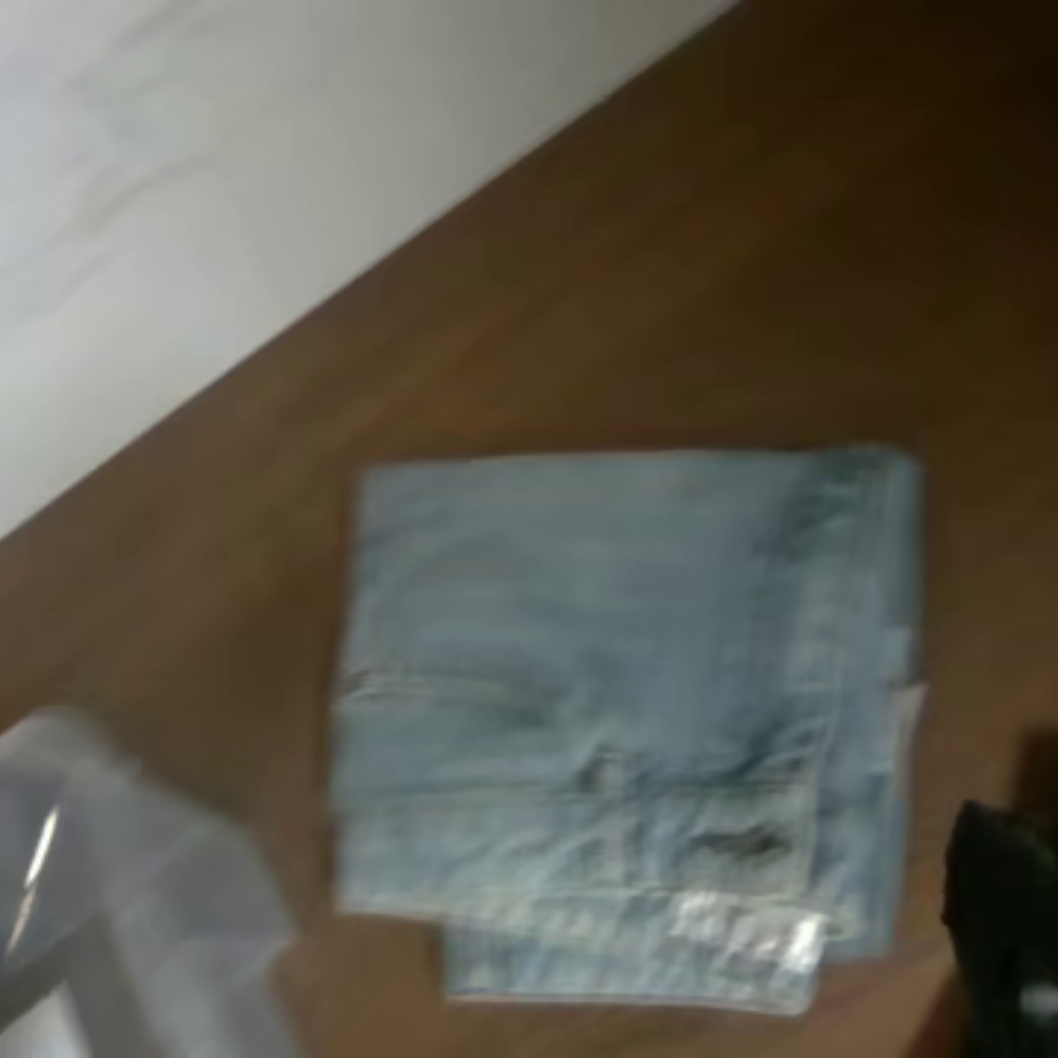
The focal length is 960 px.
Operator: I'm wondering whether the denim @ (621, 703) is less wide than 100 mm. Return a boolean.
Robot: false
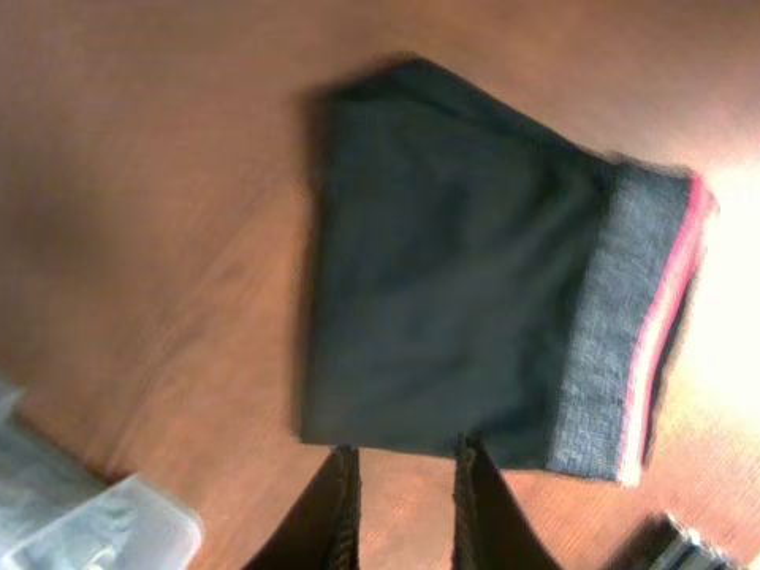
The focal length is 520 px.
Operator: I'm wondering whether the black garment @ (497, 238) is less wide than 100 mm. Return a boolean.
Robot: false
